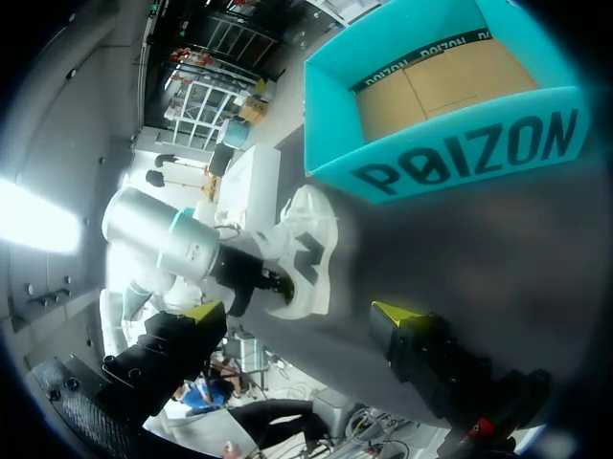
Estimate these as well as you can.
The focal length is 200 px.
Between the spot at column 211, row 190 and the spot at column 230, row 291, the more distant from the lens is the spot at column 211, row 190.
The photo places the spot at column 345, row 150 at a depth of 310 millimeters.
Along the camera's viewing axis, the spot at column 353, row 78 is 336 millimeters out.
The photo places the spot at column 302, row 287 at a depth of 379 millimeters.
